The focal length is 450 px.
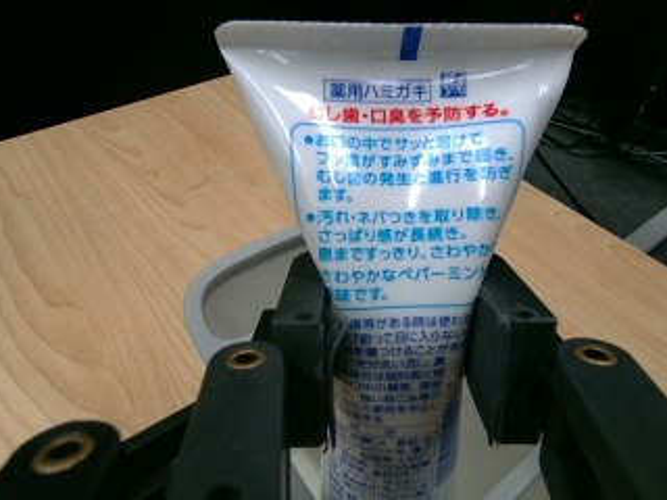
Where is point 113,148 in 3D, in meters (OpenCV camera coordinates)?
(-0.191, -0.088, 0.404)

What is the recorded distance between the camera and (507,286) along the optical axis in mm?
81

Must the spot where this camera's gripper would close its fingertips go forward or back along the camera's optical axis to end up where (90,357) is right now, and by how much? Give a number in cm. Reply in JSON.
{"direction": "forward", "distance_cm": 15.4}

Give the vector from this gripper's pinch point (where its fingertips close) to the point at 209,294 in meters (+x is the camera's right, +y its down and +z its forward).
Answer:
(-0.058, 0.009, 0.050)

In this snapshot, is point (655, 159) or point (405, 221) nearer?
point (405, 221)

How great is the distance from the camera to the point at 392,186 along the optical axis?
0.253 ft

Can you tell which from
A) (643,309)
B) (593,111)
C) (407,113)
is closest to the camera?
(407,113)

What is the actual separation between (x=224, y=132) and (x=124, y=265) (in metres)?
0.170

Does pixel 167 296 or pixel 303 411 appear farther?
pixel 167 296

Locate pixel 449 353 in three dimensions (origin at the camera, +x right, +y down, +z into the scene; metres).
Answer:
(0.022, 0.019, 0.084)

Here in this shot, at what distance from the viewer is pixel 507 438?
2.91 inches

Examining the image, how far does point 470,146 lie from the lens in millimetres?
76

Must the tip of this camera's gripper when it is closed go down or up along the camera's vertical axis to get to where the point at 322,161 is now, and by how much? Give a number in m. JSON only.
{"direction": "up", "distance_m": 0.022}

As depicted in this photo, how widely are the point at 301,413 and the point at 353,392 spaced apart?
0.015m

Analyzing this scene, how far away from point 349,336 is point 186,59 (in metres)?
1.302

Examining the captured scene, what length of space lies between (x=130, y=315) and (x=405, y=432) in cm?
24.3

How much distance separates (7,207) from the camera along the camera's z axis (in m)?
0.351

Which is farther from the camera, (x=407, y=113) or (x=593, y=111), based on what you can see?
(x=593, y=111)

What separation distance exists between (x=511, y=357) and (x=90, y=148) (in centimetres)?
42.3

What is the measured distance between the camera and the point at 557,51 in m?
0.073

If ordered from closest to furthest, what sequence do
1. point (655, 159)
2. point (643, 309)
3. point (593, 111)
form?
point (643, 309)
point (655, 159)
point (593, 111)

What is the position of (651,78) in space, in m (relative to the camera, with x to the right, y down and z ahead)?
(1.120, -0.606, 1.524)

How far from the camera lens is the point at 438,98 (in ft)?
0.243

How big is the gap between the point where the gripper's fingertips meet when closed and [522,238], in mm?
262

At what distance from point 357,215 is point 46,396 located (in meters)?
0.246

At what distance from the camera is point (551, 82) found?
7.4 centimetres

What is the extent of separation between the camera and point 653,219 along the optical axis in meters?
1.342
